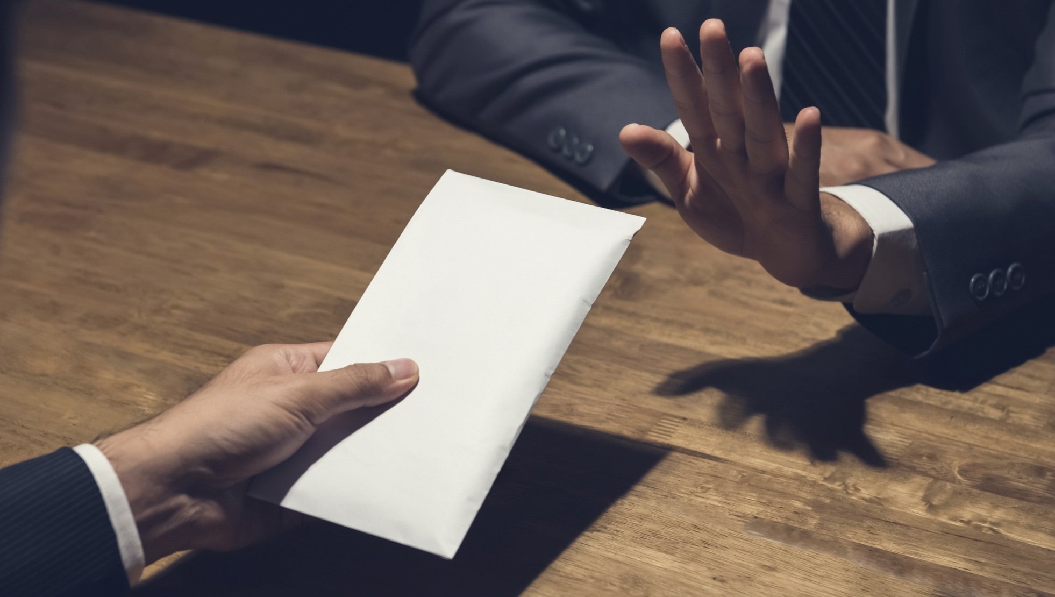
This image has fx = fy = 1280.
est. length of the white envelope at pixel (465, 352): 20.3 cm
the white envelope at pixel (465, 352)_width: 10.5 cm
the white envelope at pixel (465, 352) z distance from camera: 67.6 cm
